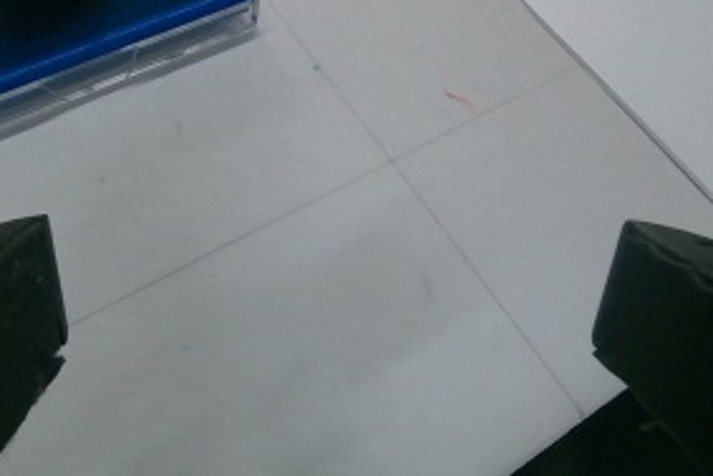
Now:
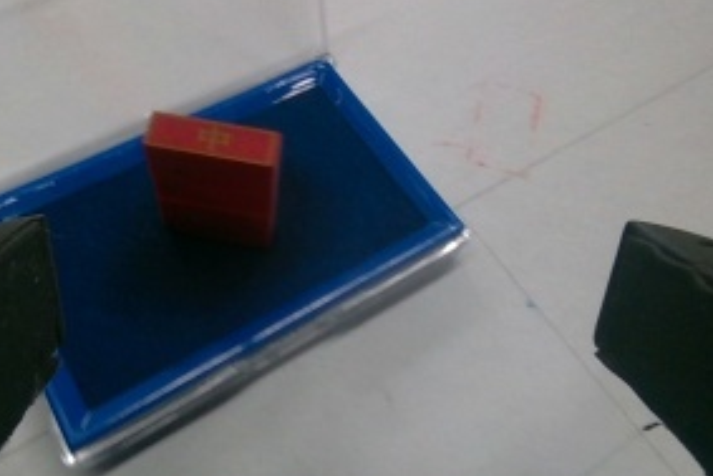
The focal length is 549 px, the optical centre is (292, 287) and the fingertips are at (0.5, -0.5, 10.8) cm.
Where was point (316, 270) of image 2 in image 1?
[121, 16]
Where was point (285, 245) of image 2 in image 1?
out of view
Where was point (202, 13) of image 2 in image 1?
out of view
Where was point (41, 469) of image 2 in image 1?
out of view
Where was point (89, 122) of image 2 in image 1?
out of view
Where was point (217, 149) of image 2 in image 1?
out of view
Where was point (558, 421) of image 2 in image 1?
[323, 151]
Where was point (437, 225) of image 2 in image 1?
out of view
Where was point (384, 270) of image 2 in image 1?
[181, 20]
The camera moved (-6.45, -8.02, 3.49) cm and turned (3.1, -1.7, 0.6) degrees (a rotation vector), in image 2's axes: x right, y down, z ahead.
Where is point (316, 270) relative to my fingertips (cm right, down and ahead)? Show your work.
Match in image 1: (121, 16)
Lens distortion: small
With the camera's turn undone = (121, 16) rotated by (-3.1, 1.7, -0.6) degrees = (140, 56)
Disparity in y = 56 − 270 = -214 px
Pixels from centre = 56 − 287 = -231 px
Depth = (focal length × move down − pixels from centre × move ahead) ÷ disparity = (549 × (-8.02) − (-231) × 3.49) ÷ (-214) = (-4402.98 − (-806.19)) ÷ (-214) = -3596.79 ÷ (-214) = 16.8 cm
Right of the camera = (x − centre x) × depth ÷ focal length = (316 − 292) × 16.8 ÷ 549 = 0.7 cm
Down from the camera = (y − centre y) × depth ÷ focal length = (270 − 287) × 16.8 ÷ 549 = -0.5 cm
Offset = (right, down, depth) − fingertips = (0.7, -0.5, 16.8) − (0.5, -0.5, 10.8) = (0.2, 0.0, 6.0) cm
Would closing now pinch that exact spot? no
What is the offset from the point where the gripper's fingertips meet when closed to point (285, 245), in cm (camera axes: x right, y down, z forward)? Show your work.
Match in image 1: out of view, so can't triangulate
Depth ≈ 16.9 cm
Right of the camera = (x − centre x) × depth ÷ focal length = (285 − 292) × 16.9 ÷ 549 = -0.2 cm
Down from the camera = (y − centre y) × depth ÷ focal length = (245 − 287) × 16.9 ÷ 549 = -1.3 cm
Offset = (right, down, depth) − fingertips = (-0.2, -1.3, 16.9) − (0.5, -0.5, 10.8) = (-0.7, -0.8, 6.1) cm
Would closing now pinch that exact spot? no
